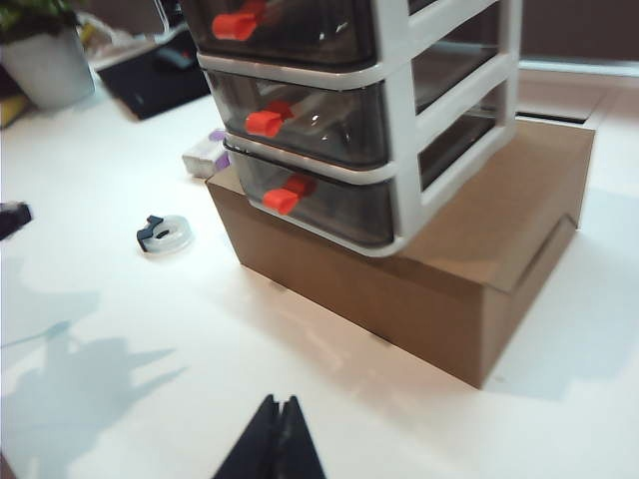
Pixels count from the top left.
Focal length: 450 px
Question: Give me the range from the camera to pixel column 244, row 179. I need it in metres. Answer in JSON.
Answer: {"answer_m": 0.310}

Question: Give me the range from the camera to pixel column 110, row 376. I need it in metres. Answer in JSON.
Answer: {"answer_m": 0.345}

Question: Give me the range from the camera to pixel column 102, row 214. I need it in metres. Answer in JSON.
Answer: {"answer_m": 0.539}

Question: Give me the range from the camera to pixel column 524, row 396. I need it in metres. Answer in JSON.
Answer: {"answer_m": 0.273}

